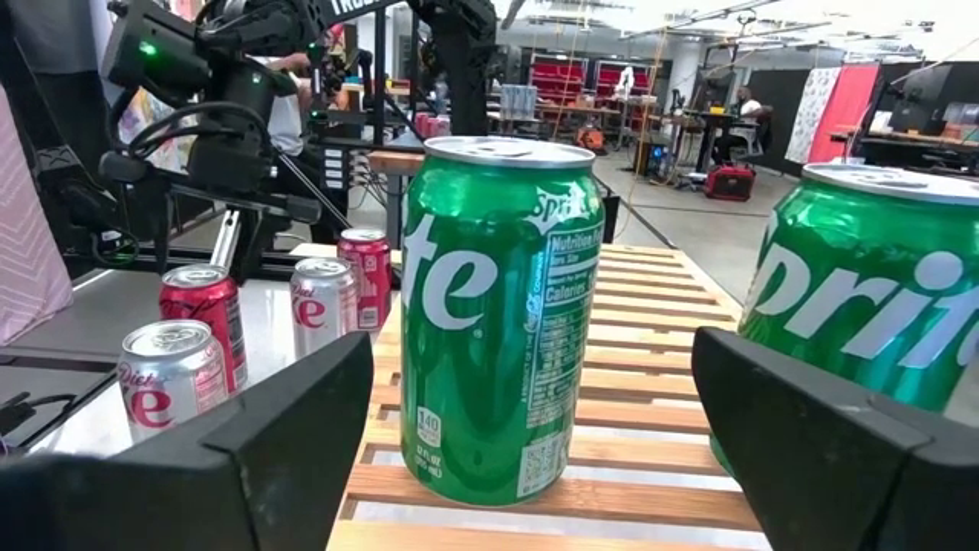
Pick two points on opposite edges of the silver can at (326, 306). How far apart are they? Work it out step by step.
Physical span: about 6.3 cm
Edges: (292, 309), (356, 305)
Apparent span = sqrt((356 - 292)^2 + (309 - 305)^2) = 64 px
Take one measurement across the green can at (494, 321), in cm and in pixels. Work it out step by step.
Physical span: about 6.1 cm
Edges: (403, 313), (587, 330)
Apparent span = sqrt((587 - 403)^2 + (330 - 313)^2) = 185 px
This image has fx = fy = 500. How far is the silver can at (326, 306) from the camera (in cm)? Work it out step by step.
Depth = focal length * physical span / apparent span = 500 * 6.3 / 64 = 49.2 cm
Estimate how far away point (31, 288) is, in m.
2.328
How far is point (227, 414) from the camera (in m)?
0.068
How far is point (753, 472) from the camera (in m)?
0.088
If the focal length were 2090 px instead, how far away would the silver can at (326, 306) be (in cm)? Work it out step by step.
Depth = focal length * physical span / apparent span = 2090 * 6.3 / 64 = 205.7 cm
